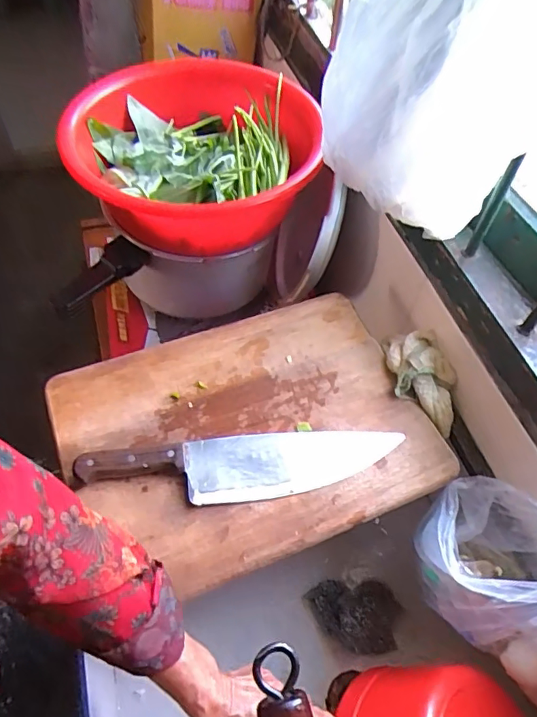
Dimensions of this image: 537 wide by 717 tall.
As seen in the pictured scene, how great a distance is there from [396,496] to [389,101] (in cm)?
41.2

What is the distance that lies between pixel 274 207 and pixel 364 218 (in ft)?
0.590

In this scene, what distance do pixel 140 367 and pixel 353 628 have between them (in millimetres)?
408

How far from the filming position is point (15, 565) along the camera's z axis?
31.3 centimetres

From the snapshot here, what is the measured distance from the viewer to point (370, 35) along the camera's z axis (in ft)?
1.460

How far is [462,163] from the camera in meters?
0.510

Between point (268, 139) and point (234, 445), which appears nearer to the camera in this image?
point (234, 445)

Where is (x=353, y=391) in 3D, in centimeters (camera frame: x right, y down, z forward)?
(10.3, 4.0, 58.9)

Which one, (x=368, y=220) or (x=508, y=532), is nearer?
(x=508, y=532)

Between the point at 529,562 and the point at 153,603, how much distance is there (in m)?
0.379

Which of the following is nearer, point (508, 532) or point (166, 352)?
point (508, 532)

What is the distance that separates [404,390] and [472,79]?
32.5cm

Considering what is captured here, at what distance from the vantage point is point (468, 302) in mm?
572

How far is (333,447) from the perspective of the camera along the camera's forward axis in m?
0.539

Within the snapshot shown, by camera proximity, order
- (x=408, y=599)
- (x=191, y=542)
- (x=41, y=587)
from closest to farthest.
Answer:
1. (x=41, y=587)
2. (x=191, y=542)
3. (x=408, y=599)

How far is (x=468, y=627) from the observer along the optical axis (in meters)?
0.502

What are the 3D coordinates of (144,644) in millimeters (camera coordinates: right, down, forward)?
(-94, 218, 372)

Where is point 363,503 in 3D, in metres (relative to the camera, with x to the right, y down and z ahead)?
(0.098, 0.150, 0.506)

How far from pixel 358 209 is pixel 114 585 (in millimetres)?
577

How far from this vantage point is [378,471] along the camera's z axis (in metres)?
0.528

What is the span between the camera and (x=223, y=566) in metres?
0.462

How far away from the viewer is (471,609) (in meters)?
0.483

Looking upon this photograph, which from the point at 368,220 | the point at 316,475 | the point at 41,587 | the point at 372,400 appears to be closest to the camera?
the point at 41,587
